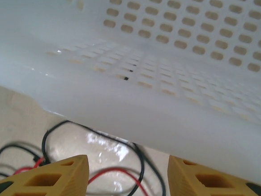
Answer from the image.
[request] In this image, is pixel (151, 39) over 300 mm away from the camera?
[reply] no
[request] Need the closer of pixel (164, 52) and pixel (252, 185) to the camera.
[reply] Pretty sure it's pixel (252, 185).
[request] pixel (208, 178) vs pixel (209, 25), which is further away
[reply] I'd go with pixel (209, 25).
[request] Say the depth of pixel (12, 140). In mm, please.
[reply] That's 181 mm.
